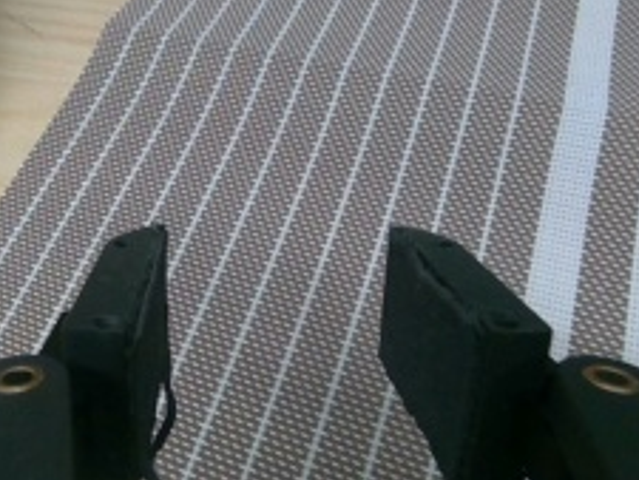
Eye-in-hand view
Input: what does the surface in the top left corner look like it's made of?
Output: it looks like light-coloured wood.
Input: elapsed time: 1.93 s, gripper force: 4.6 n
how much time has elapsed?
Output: 1.93 s have elapsed.
Input: What's the distance to the spot at pixel (325, 217) from the camera position? [cm]
Output: ~17.5 centimetres
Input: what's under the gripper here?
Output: there's a brownish-grey woven mat with pale stripes, with a bit of light wood showing at the corner.
Input: Estimate how far from the lens the placemat seen at (416, 106) is. [cm]
Output: ~19.2 centimetres
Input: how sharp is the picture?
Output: a bit soft and low-res
Input: How far away does the spot at pixel (484, 21) sit from the point where this was shot? [cm]
Output: ~21.2 centimetres
